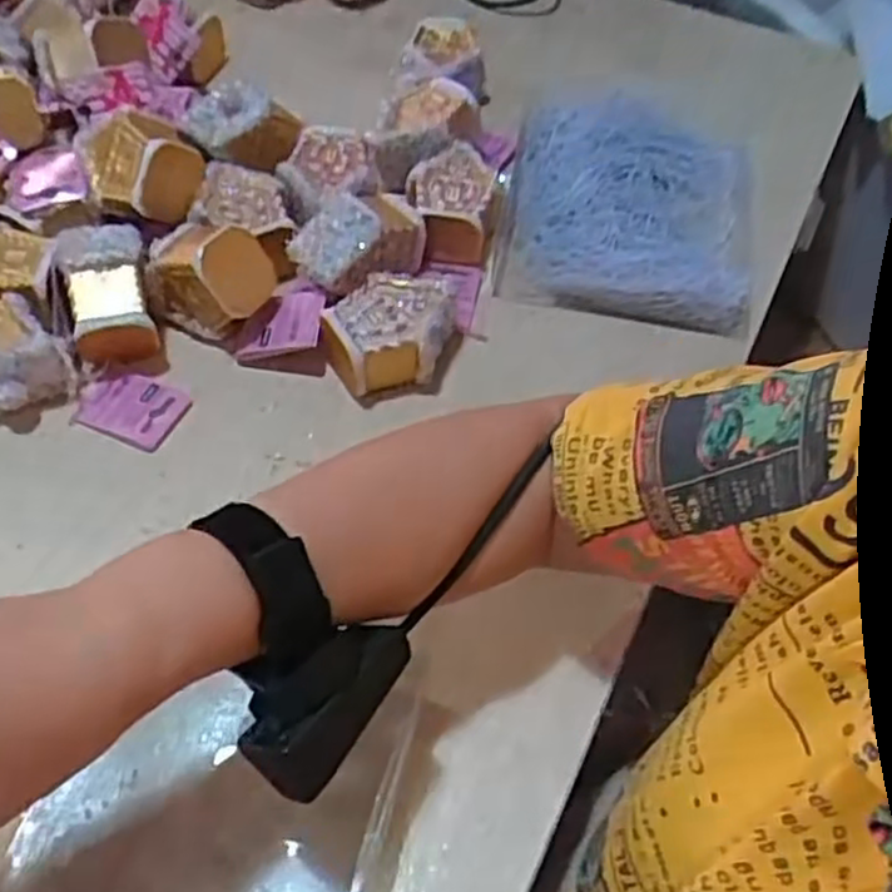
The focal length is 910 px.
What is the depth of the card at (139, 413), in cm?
56.4
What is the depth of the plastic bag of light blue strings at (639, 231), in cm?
67.8
